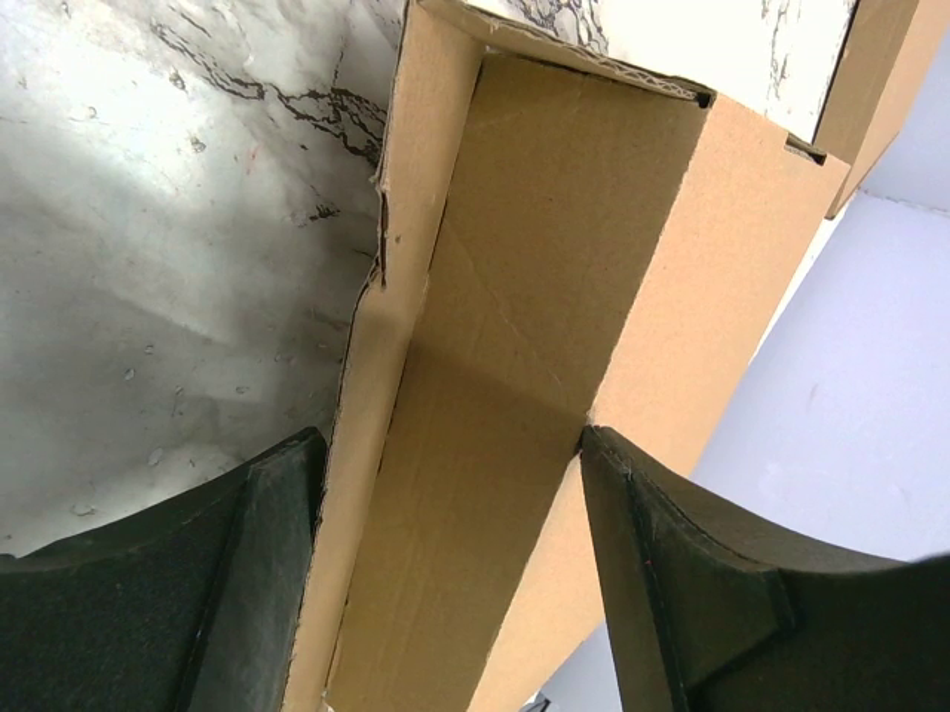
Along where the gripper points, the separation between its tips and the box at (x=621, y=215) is 0.8 inches.
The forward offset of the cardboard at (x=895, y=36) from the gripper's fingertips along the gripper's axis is 11.4 inches.
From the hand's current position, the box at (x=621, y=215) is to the right.
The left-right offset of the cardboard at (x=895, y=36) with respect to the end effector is 10.2 inches to the right.
